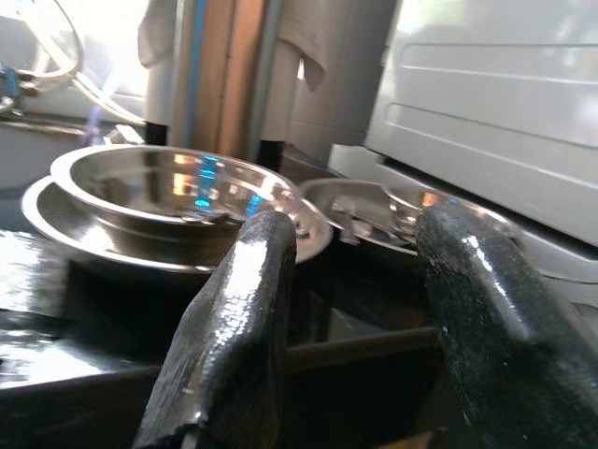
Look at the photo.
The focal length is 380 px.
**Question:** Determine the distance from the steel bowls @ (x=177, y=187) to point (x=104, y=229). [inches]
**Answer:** 3.2 inches

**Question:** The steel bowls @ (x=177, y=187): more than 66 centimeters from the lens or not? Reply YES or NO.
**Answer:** NO

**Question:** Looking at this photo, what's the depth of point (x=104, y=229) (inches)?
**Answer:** 7.6 inches

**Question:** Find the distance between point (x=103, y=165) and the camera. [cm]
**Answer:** 24.0 centimeters

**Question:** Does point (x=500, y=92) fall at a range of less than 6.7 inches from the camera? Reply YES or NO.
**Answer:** NO

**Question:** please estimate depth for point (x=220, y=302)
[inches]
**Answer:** 2.4 inches

